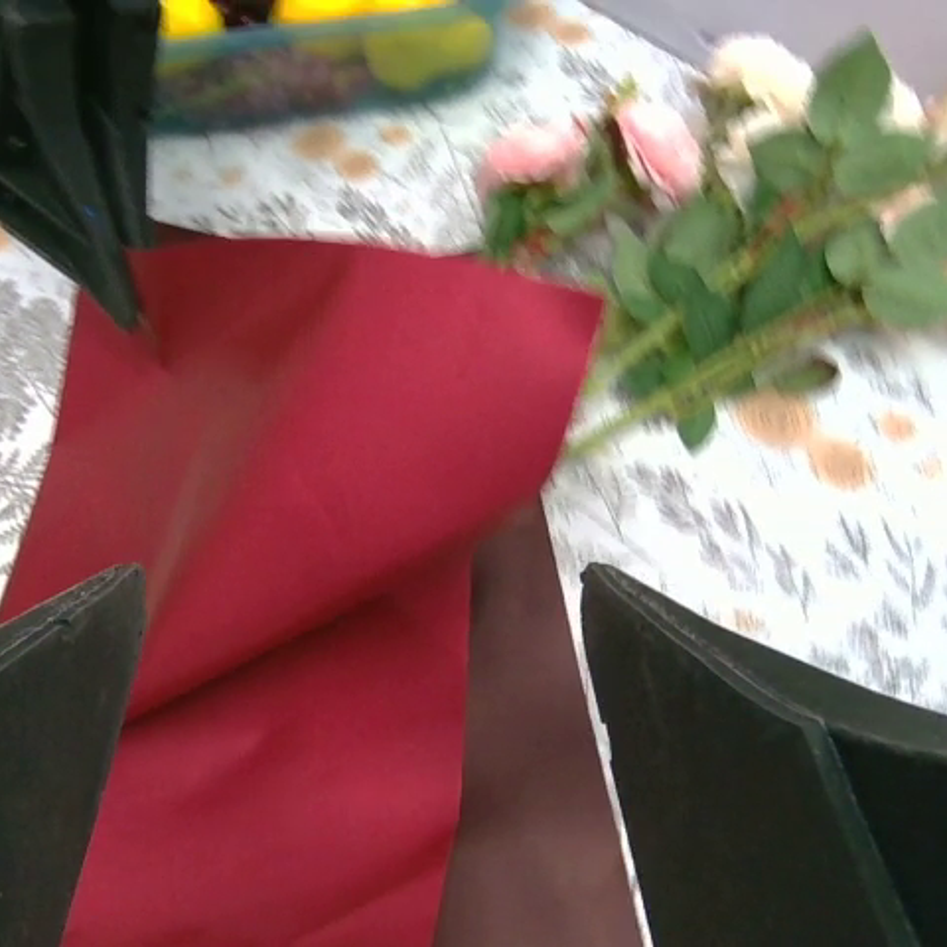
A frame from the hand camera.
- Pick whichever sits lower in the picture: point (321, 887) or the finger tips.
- Point (321, 887).
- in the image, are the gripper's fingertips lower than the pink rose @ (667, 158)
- Yes.
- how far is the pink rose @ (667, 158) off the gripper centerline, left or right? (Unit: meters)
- 0.167 m to the right.
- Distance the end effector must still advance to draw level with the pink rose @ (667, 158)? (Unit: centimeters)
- ~33.4 cm.
